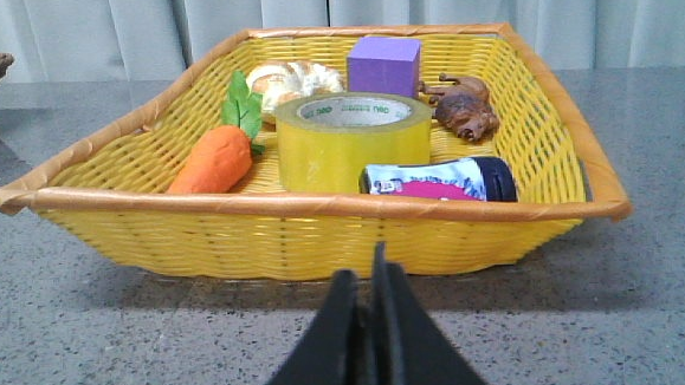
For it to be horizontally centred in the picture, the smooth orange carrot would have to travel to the right.
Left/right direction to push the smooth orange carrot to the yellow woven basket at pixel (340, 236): right.
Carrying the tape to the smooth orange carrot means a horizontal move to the left in the frame.
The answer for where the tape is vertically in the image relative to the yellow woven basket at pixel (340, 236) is up.
